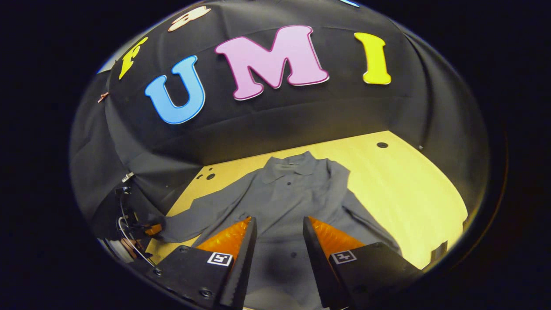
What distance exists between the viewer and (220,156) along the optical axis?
710 mm

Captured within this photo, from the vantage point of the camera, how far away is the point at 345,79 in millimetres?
414

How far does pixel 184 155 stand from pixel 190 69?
1.705ft

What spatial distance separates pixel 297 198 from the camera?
1.278ft

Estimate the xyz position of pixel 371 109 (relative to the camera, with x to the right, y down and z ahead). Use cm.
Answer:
(42.7, -23.4, 49.4)

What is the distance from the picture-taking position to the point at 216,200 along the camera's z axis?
0.48 meters

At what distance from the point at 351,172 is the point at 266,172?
321mm

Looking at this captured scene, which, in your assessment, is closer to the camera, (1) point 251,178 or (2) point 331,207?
(2) point 331,207

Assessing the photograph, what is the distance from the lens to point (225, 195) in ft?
1.62

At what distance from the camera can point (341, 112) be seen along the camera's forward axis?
52.1 centimetres

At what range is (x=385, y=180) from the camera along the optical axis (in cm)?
31.9

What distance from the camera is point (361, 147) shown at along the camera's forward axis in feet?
1.68

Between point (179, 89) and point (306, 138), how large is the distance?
60.9cm

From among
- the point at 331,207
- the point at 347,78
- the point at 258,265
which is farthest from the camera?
the point at 347,78

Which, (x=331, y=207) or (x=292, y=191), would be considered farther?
(x=292, y=191)

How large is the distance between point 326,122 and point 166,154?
835 mm

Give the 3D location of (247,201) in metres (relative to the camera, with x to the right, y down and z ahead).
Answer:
(-0.096, 0.175, 0.444)

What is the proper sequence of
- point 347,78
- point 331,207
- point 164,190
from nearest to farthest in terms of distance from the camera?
point 331,207 < point 347,78 < point 164,190

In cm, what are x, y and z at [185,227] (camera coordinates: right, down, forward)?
(-32.4, 28.9, 36.2)

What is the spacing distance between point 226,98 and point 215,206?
0.45 metres

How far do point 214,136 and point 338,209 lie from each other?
59.2cm

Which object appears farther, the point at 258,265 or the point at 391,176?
the point at 391,176

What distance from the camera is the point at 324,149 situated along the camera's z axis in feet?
1.91
